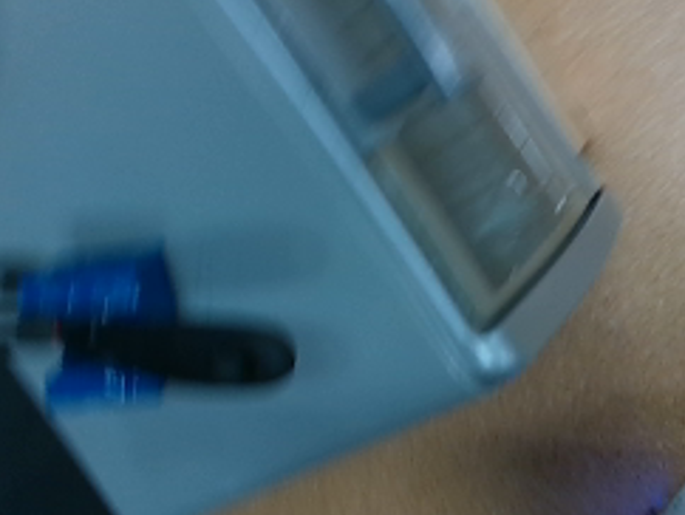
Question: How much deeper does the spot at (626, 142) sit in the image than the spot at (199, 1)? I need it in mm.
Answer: 202 mm.

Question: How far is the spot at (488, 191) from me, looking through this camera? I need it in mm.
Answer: 402 mm.

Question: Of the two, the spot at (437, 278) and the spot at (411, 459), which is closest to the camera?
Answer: The spot at (437, 278).

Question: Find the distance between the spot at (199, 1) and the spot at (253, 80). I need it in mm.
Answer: 32 mm.

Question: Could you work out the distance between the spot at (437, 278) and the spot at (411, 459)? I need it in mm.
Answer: 338 mm.

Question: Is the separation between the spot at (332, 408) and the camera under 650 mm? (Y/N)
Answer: Y.

